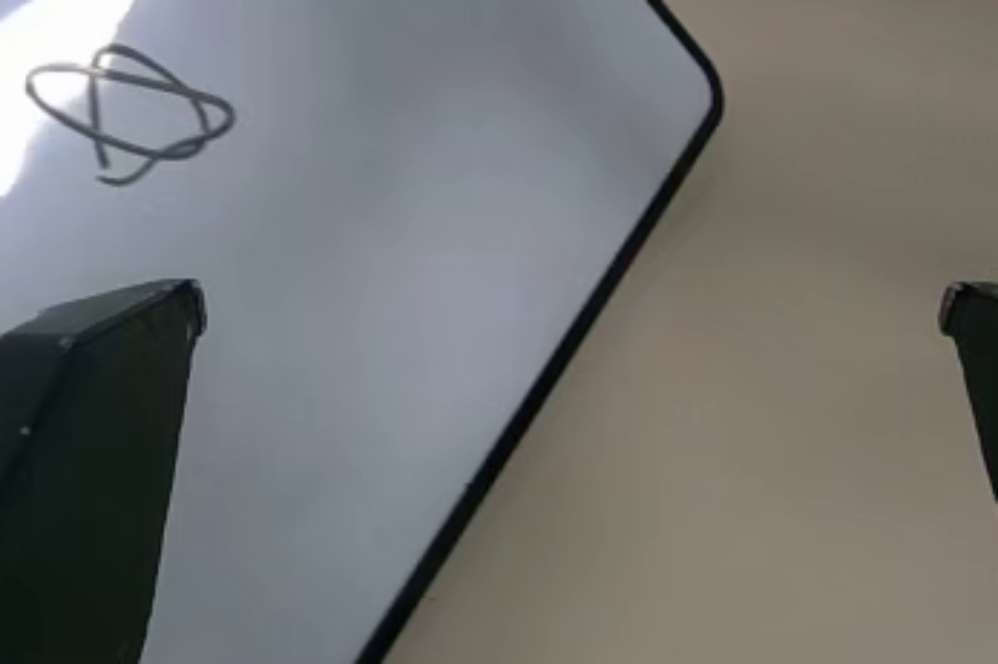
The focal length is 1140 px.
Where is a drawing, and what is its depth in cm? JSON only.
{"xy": [214, 110], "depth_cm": 21.4}
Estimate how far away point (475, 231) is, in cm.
24.3
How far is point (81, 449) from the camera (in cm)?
7.5
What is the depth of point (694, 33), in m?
0.346
